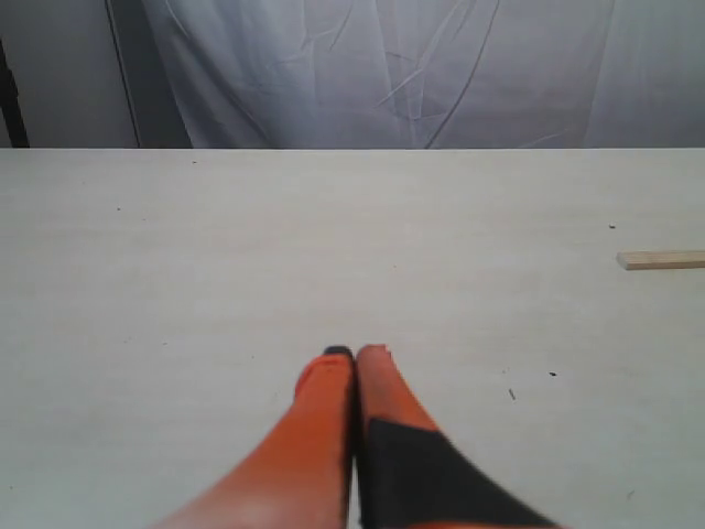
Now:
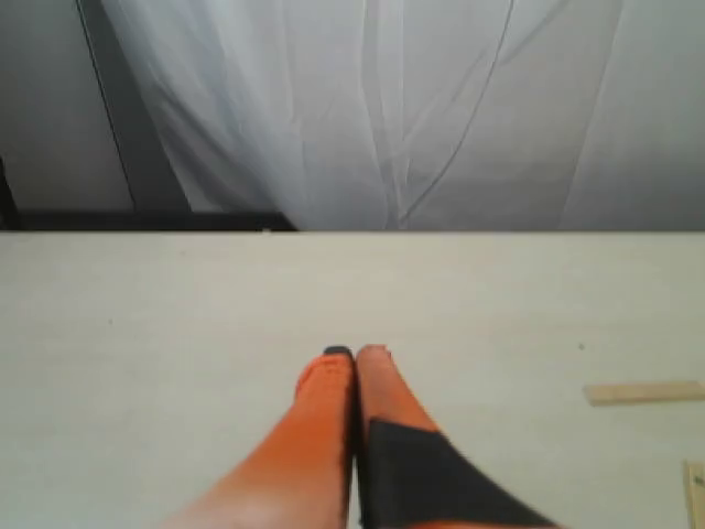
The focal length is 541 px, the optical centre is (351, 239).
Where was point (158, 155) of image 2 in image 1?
[167, 104]
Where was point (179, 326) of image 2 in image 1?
[184, 207]
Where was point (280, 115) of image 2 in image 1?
[292, 37]
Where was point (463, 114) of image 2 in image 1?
[478, 32]
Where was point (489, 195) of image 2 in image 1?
[506, 127]
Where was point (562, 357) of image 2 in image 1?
[591, 234]
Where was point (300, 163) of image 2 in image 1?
[311, 93]
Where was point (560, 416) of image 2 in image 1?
[592, 276]
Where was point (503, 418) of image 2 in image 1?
[531, 277]
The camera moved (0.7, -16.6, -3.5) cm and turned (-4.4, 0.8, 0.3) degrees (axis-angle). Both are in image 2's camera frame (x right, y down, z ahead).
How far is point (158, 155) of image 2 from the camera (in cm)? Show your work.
Match in image 1: (167, 104)
Lens distortion: small
Corrected for the turn = (167, 104) rotated by (4.4, -0.8, -0.3) degrees = (153, 59)
Shift in y = 59 - 155 = -96 px
Pixels from centre = 59 - 239 = -180 px
Depth = (focal length * move down - pixels from centre * move ahead) / shift = (541 * (-16.6) - (-180) * (-3.5)) / (-96) = (-8980.6 - 630) / (-96) = -9610.6 / (-96) = 100.1 cm
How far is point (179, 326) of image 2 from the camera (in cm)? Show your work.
Match in image 1: (184, 207)
Lens distortion: small
Corrected for the turn = (184, 207) rotated by (4.4, -0.8, -0.3) degrees = (174, 166)
Shift in y = 166 - 326 = -160 px
Pixels from centre = 166 - 239 = -73 px
Depth = (focal length * move down - pixels from centre * move ahead) / shift = (541 * (-16.6) - (-73) * (-3.5)) / (-160) = (-8980.6 - 255.5) / (-160) = -9236.1 / (-160) = 57.7 cm
